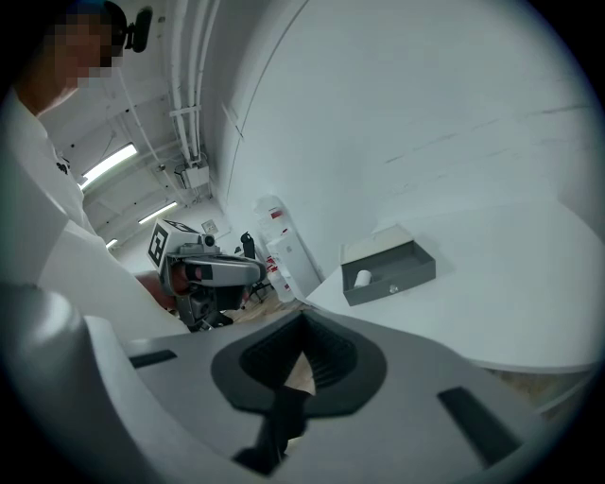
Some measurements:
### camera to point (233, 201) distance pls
Point (233, 201) sits about 304.1 centimetres away.

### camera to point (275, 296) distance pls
Point (275, 296) sits about 216.4 centimetres away.

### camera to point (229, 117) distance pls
Point (229, 117) sits about 134.4 centimetres away.

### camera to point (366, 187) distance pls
Point (366, 187) sits about 69.9 centimetres away.

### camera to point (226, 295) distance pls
Point (226, 295) sits about 19.7 centimetres away.

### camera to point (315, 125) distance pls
Point (315, 125) sits about 70.7 centimetres away.

